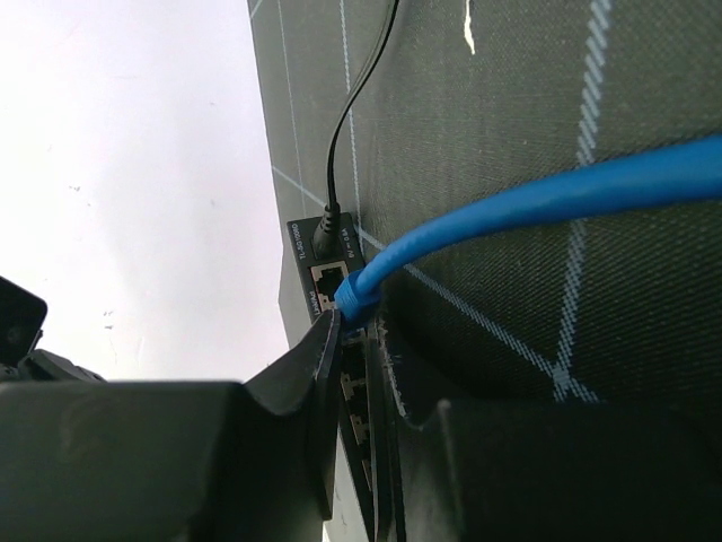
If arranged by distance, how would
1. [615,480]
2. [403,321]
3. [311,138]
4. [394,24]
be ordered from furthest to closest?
[311,138], [403,321], [394,24], [615,480]

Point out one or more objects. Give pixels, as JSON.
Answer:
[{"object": "thin black power cord", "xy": [332, 167]}, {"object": "blue cable", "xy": [542, 203]}]

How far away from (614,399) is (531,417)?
0.04 meters

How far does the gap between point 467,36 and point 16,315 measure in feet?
0.79

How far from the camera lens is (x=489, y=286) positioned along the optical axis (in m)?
0.09

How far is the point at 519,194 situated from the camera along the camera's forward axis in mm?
66

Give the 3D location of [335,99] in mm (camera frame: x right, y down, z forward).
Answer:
(-10, -63, 164)

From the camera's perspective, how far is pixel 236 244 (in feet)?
1.38

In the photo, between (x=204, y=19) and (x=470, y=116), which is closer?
(x=470, y=116)

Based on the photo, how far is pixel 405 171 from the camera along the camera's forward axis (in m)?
0.12

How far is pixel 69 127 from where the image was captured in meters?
0.35

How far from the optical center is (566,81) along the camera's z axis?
2.40 inches

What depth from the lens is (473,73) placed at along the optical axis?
0.265 feet

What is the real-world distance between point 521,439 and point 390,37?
10.6 cm

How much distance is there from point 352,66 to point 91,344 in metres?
0.39

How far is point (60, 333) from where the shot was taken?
397 mm

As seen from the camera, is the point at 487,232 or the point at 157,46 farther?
the point at 157,46

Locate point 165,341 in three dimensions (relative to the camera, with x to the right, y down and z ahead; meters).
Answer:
(-0.193, 0.070, 0.430)
